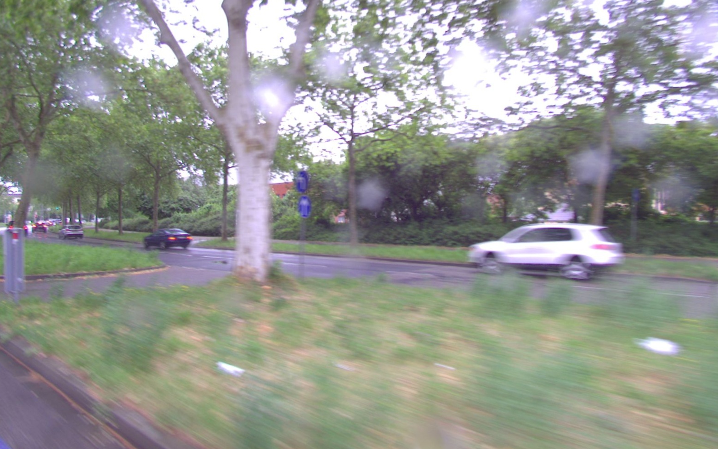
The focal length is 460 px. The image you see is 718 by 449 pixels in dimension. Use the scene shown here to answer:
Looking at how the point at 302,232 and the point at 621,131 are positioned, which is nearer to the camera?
the point at 302,232

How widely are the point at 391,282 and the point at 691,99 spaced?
621 inches

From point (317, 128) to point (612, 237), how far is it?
1634cm

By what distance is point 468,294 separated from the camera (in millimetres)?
9763

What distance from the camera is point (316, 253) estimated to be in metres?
24.0

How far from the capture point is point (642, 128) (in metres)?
21.0

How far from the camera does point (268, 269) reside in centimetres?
891

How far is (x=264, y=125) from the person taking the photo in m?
9.16

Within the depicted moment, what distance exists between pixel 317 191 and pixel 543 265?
22161 mm

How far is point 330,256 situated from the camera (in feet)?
75.9

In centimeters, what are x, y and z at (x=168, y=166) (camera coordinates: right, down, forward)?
(-1619, -478, 3863)

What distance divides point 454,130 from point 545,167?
532cm

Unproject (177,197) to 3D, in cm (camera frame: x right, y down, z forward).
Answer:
(-2059, -296, 5164)

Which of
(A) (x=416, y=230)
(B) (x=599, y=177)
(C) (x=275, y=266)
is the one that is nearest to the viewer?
(C) (x=275, y=266)

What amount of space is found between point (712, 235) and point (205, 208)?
1839 inches

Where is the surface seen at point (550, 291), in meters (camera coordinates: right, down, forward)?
(3.11, 1.05, 7.53)

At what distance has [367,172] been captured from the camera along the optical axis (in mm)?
30193

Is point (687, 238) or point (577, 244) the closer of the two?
point (577, 244)

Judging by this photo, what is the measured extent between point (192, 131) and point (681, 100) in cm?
2635

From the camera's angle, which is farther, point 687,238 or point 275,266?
point 687,238

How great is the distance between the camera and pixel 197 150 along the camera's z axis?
118ft

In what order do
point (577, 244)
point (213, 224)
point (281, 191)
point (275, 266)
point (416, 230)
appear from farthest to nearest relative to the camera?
point (281, 191) > point (213, 224) > point (416, 230) > point (577, 244) > point (275, 266)

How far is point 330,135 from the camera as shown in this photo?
2534 cm
